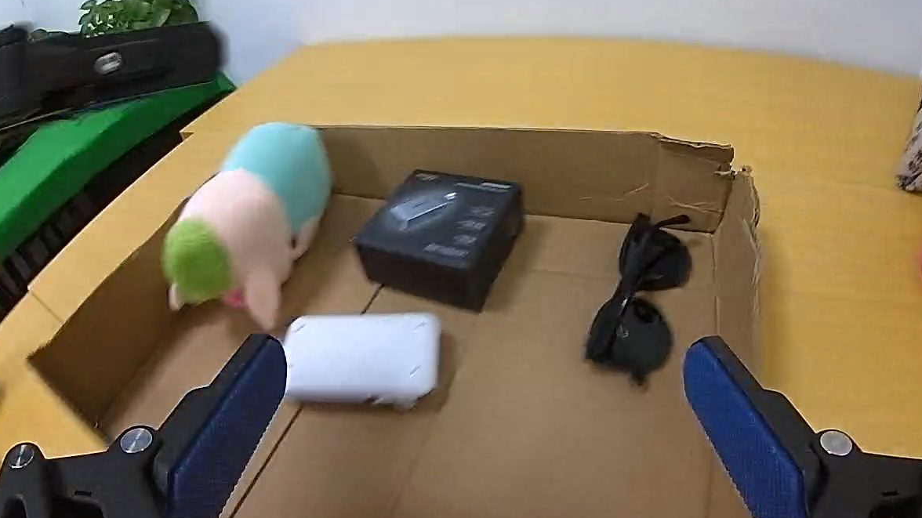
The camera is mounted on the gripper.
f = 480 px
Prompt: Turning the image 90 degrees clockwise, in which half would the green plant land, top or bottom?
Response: top

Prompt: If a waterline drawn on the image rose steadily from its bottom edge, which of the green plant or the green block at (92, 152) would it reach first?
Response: the green block

